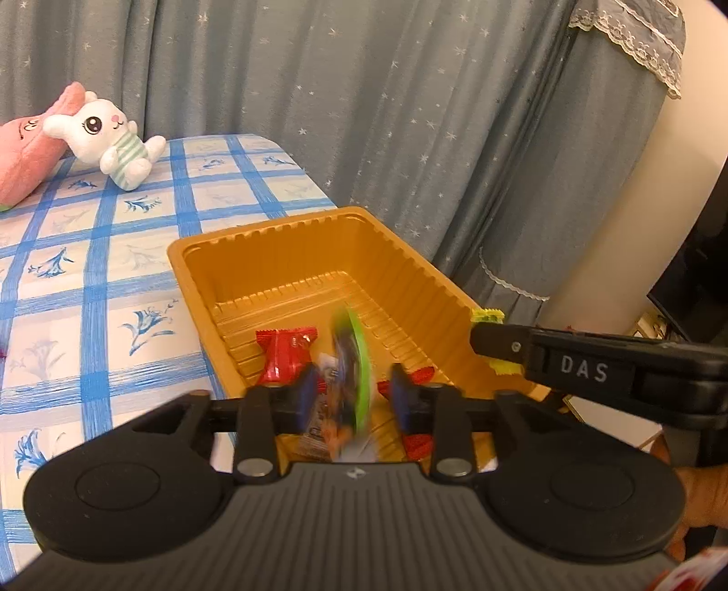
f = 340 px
Q: Which is nearer in depth, the point at (529, 463) or the point at (521, 49)?
(A) the point at (529, 463) (B) the point at (521, 49)
A: A
Q: Less than 60 centimeters from the camera: is that where the point at (207, 192) is?
(A) No (B) Yes
A: B
Q: So how far away from us is the point at (359, 167) in this picture?
(A) 49.8 centimeters (B) 100.8 centimeters
A: B
Q: depth of the point at (453, 287)
(A) 6.8 centimeters (B) 14.1 centimeters (C) 29.5 centimeters (D) 3.2 centimeters
A: C
Q: Which has the lower depth value, the point at (103, 154) or the point at (390, 93)?
(A) the point at (390, 93) (B) the point at (103, 154)
A: B
Q: Could you tell me how far apart the point at (103, 154) and the point at (453, 287) really are?
(A) 462.8 centimeters (B) 46.4 centimeters (C) 215.1 centimeters (D) 99.9 centimeters
A: B
